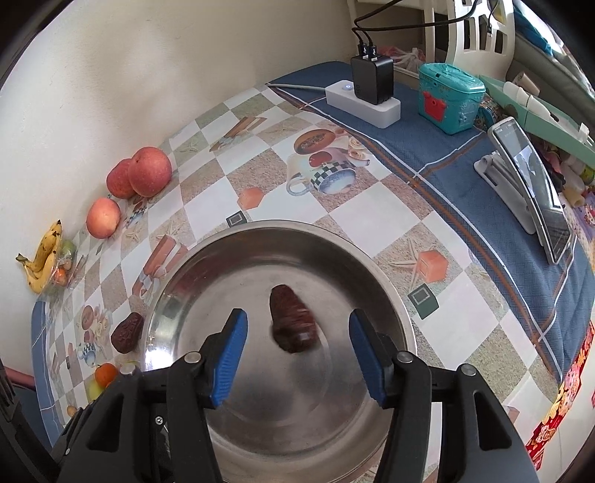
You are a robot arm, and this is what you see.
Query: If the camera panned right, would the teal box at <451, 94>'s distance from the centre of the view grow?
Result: No
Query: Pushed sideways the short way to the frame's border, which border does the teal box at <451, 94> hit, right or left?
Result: Right
